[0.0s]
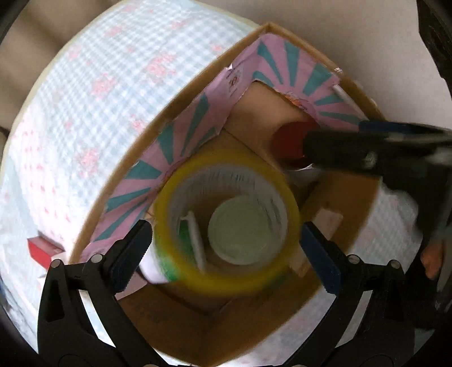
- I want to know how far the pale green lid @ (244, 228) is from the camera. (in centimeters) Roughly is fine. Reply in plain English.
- The depth is 15 centimeters.
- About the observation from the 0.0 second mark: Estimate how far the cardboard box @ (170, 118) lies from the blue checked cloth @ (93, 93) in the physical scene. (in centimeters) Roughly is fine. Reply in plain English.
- I get 22 centimeters.
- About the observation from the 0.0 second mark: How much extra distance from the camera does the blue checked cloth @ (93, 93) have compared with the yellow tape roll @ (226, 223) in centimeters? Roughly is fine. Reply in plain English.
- Approximately 5 centimeters.
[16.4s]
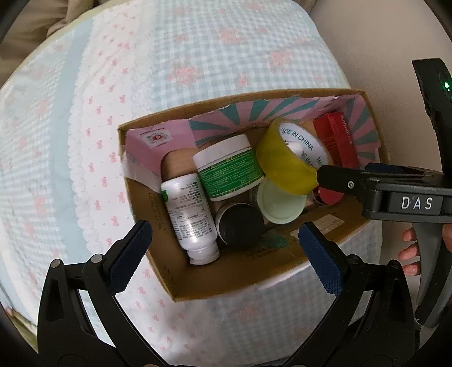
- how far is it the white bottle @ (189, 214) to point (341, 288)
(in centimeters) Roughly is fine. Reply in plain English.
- Best guess: 16 centimeters.
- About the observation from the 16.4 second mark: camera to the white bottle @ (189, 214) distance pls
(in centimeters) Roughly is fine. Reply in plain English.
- Roughly 18 centimeters.
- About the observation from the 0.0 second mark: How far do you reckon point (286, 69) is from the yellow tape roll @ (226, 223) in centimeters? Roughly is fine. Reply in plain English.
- It comes to 16 centimeters.
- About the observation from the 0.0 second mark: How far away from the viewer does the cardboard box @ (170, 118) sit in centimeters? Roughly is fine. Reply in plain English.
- Roughly 11 centimeters.
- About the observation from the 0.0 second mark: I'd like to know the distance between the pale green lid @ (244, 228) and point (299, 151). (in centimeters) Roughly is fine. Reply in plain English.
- Roughly 9 centimeters in a straight line.
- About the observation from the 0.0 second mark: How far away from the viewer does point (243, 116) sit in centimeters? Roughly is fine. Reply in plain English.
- It's 20 centimeters away.
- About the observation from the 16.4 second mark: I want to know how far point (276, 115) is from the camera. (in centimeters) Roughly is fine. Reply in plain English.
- About 20 centimeters.
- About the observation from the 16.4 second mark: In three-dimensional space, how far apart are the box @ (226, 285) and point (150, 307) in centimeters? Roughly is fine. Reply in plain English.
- They're about 18 centimeters apart.
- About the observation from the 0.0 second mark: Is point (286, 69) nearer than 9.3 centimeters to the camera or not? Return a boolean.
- False
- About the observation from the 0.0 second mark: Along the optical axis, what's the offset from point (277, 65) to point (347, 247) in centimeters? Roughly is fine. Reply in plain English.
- Approximately -5 centimeters.
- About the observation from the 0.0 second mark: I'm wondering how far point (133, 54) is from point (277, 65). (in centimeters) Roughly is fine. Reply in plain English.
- About 23 centimeters, straight-line.
